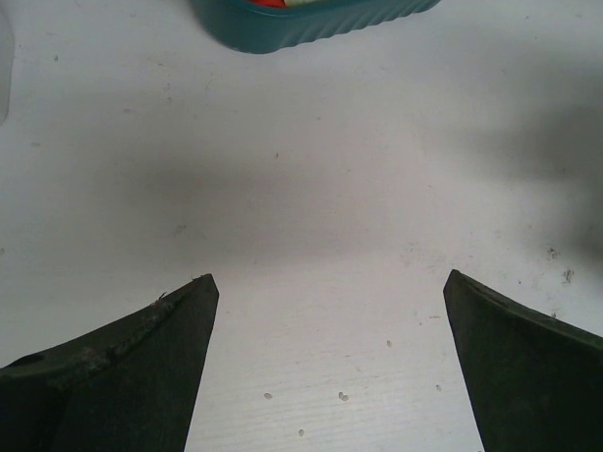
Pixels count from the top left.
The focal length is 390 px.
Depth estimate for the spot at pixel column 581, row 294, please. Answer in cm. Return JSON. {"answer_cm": 34.8}
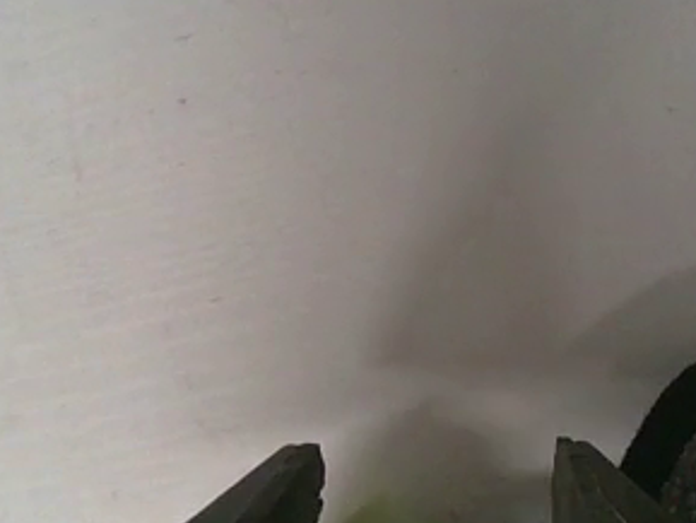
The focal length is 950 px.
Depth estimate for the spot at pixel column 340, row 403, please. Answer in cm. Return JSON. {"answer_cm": 17.1}
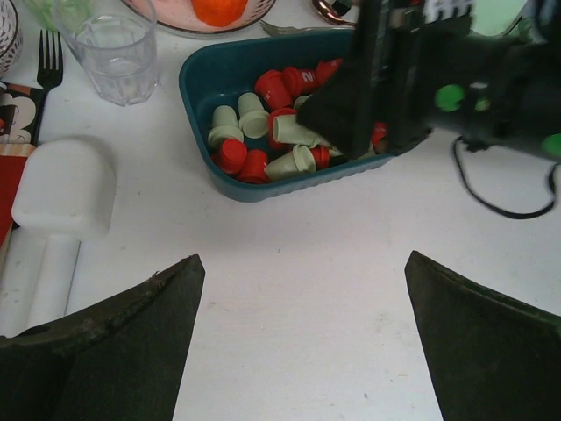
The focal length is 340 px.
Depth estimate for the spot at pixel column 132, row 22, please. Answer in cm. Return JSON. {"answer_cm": 35.0}
